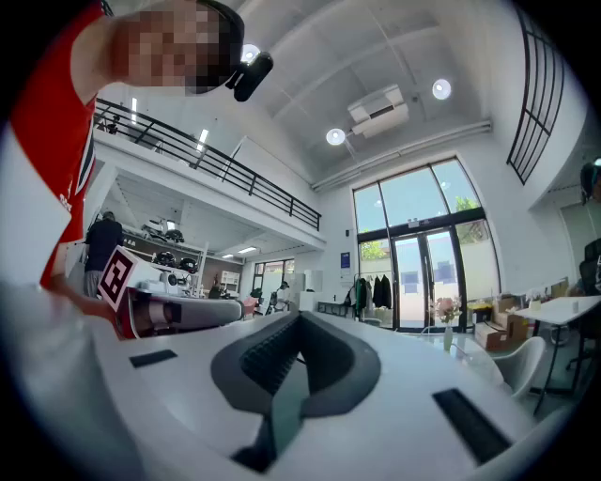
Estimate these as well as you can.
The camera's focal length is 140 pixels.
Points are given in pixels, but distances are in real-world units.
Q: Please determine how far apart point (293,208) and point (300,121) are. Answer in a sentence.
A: The direct distance between point (293,208) and point (300,121) works out to 2.80 m.
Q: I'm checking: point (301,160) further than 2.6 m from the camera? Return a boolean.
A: true
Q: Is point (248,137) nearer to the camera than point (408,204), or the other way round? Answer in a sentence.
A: Measured from the camera, the closer of point (408,204) and point (248,137) is point (408,204).
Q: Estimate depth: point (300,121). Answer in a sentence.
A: The camera sees point (300,121) at a depth of 3.67 m.
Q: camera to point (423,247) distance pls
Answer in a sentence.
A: Along the camera's viewing axis, point (423,247) is 2.82 m out.
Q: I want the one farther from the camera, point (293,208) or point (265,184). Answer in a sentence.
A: In terms of distance to the camera, between point (293,208) and point (265,184) the larger belongs to point (293,208).
